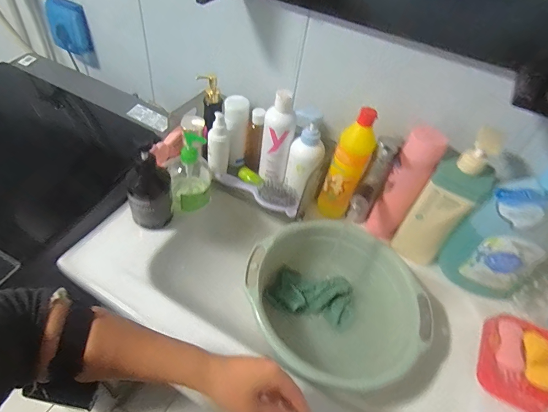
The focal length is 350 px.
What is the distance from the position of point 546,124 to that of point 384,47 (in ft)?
0.88

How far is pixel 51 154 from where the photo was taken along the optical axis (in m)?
1.23

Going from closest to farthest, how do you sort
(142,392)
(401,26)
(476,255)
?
(401,26) < (476,255) < (142,392)

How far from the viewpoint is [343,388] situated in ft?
1.65

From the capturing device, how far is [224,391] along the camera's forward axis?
1.120 feet

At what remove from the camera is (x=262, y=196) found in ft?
2.21

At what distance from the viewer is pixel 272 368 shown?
0.37 m

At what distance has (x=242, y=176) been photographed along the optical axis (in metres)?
0.73

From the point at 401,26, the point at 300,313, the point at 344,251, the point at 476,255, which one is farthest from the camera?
the point at 344,251

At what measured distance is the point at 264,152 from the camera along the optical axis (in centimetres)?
69.6

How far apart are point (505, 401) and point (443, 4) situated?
1.790 ft

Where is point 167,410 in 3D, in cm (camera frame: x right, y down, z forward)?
(-35.0, 67.2, 110.9)

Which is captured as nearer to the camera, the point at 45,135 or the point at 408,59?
the point at 408,59

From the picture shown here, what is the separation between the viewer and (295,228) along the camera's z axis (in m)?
0.66

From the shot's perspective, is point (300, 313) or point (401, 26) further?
point (300, 313)

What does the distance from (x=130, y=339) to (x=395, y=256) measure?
502mm

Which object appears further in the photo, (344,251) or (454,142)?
(344,251)

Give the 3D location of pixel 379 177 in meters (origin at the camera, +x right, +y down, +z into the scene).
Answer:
(0.184, -0.050, 0.622)

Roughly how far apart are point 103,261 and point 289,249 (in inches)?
13.50

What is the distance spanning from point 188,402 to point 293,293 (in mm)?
763

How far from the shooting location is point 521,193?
0.50 meters

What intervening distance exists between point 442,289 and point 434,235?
0.14m

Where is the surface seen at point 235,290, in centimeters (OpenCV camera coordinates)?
(-8.3, 18.0, 73.2)
